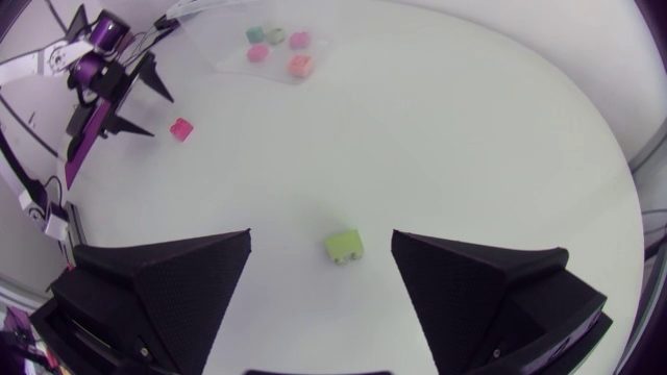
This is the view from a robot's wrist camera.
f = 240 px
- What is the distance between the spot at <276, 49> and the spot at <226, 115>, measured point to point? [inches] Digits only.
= 5.2
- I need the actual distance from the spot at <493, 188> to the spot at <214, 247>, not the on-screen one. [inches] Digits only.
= 11.2
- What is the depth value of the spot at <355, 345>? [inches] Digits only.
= 7.3
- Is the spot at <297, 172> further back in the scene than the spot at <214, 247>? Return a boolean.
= true
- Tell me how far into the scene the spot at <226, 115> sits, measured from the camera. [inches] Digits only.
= 14.1
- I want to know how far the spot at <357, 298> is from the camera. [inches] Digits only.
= 8.1
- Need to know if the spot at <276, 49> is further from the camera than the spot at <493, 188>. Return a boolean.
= true
